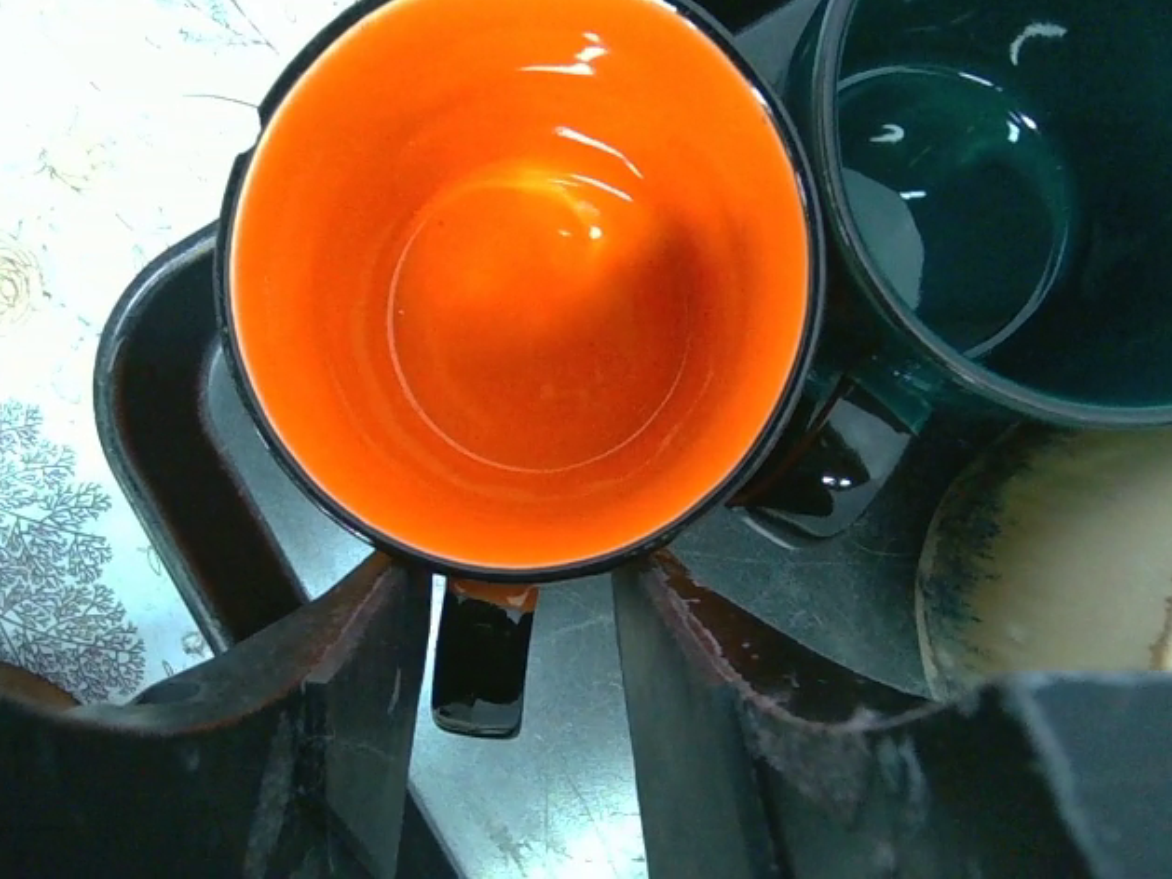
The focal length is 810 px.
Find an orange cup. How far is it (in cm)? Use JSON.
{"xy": [520, 250], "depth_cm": 13.9}
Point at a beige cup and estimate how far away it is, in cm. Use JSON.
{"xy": [1113, 561], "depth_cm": 11.9}
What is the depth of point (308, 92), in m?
0.111
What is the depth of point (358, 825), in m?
0.081
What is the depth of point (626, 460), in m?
0.132
